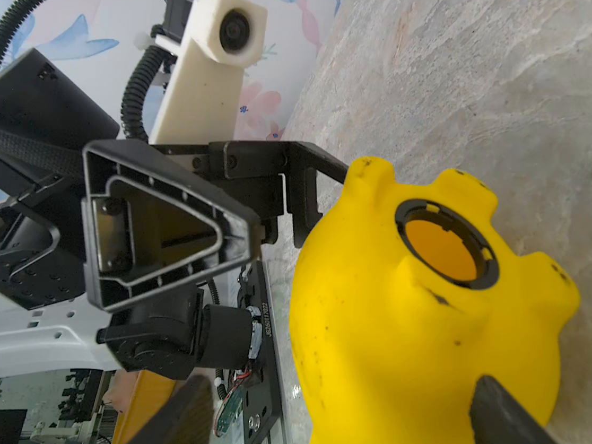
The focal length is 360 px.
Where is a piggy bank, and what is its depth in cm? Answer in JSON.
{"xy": [421, 308], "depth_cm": 10.4}
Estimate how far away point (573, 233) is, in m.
0.156
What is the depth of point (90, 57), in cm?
48.5
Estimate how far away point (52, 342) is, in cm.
31.3
